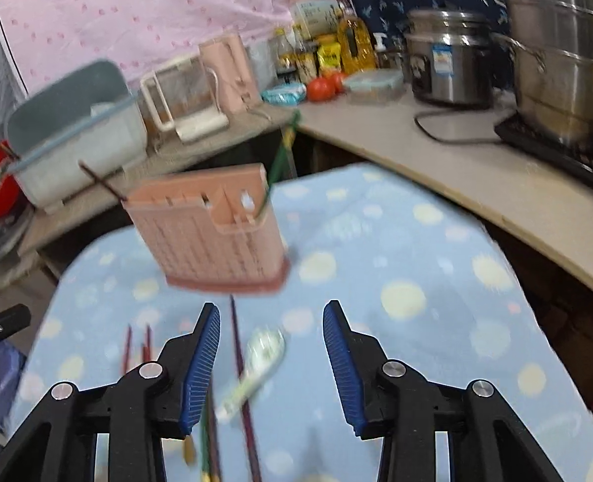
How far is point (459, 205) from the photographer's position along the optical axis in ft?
1.474

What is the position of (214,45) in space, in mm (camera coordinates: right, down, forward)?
(-220, -548, 717)

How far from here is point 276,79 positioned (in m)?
1.002

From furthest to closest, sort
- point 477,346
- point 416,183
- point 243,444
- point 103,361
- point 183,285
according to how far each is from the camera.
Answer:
point 416,183 → point 183,285 → point 103,361 → point 477,346 → point 243,444

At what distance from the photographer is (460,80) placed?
1.968 feet

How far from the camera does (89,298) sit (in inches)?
17.13

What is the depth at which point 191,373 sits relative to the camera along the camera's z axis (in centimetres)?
7.8

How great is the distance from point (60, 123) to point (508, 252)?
1155 millimetres

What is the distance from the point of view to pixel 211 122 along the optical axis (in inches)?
29.56

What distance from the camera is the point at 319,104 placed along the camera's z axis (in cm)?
85.1

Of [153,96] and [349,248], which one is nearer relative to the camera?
[349,248]

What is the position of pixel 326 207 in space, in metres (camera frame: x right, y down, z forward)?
(0.049, -0.055, 0.509)

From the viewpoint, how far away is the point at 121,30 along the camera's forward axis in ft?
2.212

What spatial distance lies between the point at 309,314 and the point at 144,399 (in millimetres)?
294

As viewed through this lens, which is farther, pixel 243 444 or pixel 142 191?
pixel 142 191

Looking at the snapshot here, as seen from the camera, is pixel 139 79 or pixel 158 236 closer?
pixel 158 236

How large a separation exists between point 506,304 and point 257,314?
30.1 centimetres

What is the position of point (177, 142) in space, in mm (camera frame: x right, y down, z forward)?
(-323, -269, 767)

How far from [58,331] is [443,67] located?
0.966 meters

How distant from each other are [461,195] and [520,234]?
11.1 cm

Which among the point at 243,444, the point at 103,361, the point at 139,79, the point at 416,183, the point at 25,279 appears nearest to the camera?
the point at 243,444

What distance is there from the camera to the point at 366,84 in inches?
28.47

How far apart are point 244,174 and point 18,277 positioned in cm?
76.3
